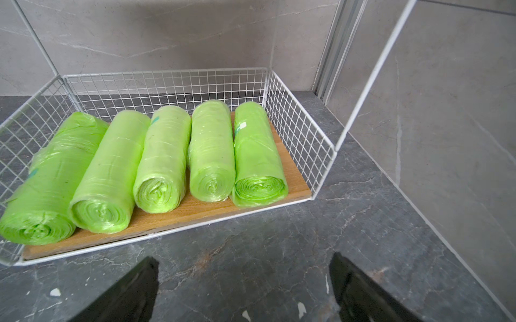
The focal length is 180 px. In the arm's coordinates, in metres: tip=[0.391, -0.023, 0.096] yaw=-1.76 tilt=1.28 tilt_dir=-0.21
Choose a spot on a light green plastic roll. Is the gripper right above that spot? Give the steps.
Light green plastic roll: at (101, 208)
Going straight down, the gripper lands at: (241, 304)
Offset right in the picture ≈ -0.124 m
Offset up in the picture ≈ 0.050 m
Picture right, in the arm's axes = (cos(yaw), sin(yaw)) = (cos(-1.76), sin(-1.76)) = (-0.188, -0.982)
Picture up, in the arm's axes = (-sin(yaw), cos(yaw)) = (0.982, -0.188)
Move = offset right · picture right + offset up · picture up = -0.124 · (-0.188, -0.982) + 0.050 · (0.982, -0.188) = (0.072, 0.112) m
Goal = tip + move = (0.391, -0.023) + (0.072, 0.112) = (0.463, 0.089) m
Length of the move = √(0.072² + 0.112²) = 0.133 m
Lined up (within 0.02 m)? 0.133 ≥ 0.02, so no
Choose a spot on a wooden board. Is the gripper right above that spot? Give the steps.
Wooden board: at (194, 211)
Going straight down, the gripper lands at: (241, 304)
Offset right in the picture ≈ -0.055 m
Offset up in the picture ≈ 0.072 m
Picture right, in the arm's axes = (cos(yaw), sin(yaw)) = (cos(-1.76), sin(-1.76)) = (-0.188, -0.982)
Picture up, in the arm's axes = (-sin(yaw), cos(yaw)) = (0.982, -0.188)
Move = offset right · picture right + offset up · picture up = -0.055 · (-0.188, -0.982) + 0.072 · (0.982, -0.188) = (0.081, 0.040) m
Goal = tip + move = (0.391, -0.023) + (0.081, 0.040) = (0.472, 0.017) m
Length of the move = √(0.081² + 0.040²) = 0.090 m
Lined up (within 0.02 m)? 0.090 ≥ 0.02, so no
